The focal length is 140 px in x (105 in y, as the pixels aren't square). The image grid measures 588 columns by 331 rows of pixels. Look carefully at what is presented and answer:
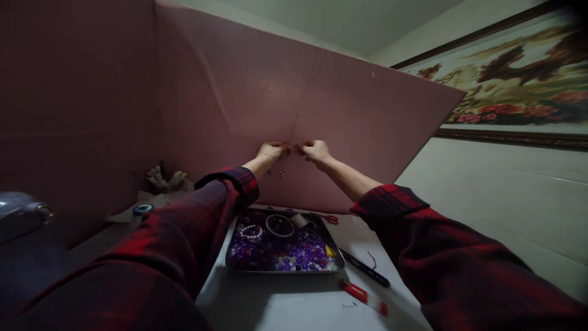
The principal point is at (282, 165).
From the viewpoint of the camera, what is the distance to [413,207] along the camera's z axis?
19.1 centimetres

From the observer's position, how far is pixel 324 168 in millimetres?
312

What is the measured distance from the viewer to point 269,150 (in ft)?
1.074

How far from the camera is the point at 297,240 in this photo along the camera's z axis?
0.381 meters

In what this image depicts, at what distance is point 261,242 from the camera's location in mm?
348

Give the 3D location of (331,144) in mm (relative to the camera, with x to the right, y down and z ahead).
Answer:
(145, -83, 424)

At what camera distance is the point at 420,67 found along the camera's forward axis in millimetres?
1363

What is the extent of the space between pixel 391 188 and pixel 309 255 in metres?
0.290

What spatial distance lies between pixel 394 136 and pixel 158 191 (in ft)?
2.439

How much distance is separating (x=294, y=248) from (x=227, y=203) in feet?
0.933

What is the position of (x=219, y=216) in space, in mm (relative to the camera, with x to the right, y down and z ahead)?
(-79, 84, 181)

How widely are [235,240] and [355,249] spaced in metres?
0.339

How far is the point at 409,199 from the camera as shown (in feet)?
0.664

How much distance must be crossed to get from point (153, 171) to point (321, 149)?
0.466 metres

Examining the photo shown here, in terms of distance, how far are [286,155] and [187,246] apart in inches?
13.71

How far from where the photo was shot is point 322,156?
1.033 ft

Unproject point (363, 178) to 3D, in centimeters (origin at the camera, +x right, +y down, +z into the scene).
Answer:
(14.3, 3.0, 25.4)

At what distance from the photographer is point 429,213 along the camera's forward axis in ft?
0.600
